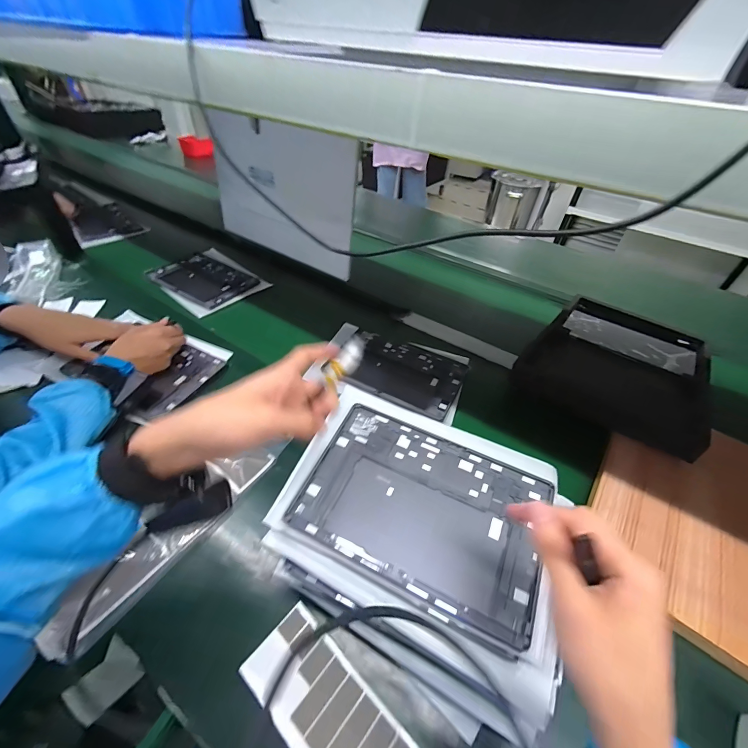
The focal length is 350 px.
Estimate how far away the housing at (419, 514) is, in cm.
38.2
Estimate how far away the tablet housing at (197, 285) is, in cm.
89.1
